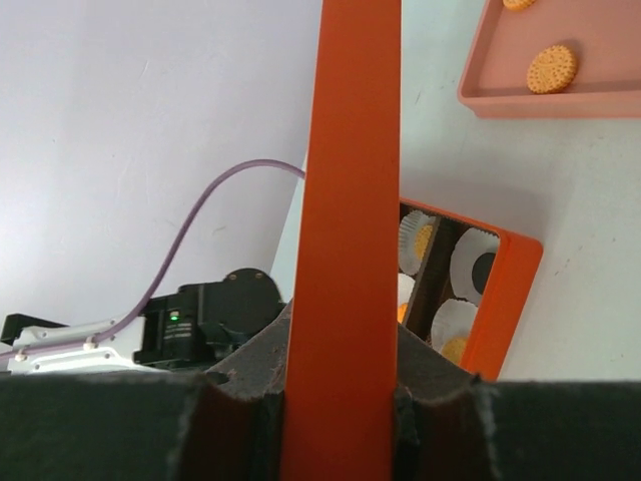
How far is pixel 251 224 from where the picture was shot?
993 millimetres

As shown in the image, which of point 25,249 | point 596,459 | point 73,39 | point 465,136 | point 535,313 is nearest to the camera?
point 596,459

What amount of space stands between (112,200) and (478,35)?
714mm

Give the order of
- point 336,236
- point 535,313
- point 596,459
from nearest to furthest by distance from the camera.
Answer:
point 596,459
point 336,236
point 535,313

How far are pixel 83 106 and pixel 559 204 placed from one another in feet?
2.575

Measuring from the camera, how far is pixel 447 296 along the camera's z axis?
0.498m

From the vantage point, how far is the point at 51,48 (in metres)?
0.742

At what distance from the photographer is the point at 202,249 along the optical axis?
3.173 ft

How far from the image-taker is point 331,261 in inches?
2.69

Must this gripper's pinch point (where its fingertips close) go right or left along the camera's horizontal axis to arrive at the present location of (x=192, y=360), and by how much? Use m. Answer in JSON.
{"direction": "left", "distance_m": 0.121}

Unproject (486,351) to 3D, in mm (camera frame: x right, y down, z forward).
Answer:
(160, 107, 407)

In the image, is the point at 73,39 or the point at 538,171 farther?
the point at 73,39

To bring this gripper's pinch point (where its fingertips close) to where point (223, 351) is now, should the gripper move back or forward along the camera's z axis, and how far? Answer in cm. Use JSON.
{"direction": "forward", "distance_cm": 23.7}

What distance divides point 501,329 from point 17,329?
52.2 centimetres

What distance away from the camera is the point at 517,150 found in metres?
0.452

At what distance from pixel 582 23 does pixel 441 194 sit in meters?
0.230

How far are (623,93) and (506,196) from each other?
148 millimetres

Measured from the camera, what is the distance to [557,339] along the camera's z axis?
38.0 centimetres

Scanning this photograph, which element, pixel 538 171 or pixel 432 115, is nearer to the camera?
pixel 538 171

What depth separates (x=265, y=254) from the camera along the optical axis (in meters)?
1.032

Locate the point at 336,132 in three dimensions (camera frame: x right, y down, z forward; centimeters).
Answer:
(0.3, -1.9, 7.7)

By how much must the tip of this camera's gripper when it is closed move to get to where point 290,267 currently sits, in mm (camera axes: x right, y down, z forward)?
(-65, 37, 739)

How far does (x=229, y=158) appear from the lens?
92.1cm

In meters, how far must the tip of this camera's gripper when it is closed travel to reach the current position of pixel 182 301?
0.299

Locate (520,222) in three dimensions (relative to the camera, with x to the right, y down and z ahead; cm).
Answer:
(20.6, -1.8, 43.4)

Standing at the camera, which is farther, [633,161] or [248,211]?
[248,211]

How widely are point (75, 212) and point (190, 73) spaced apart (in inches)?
13.58
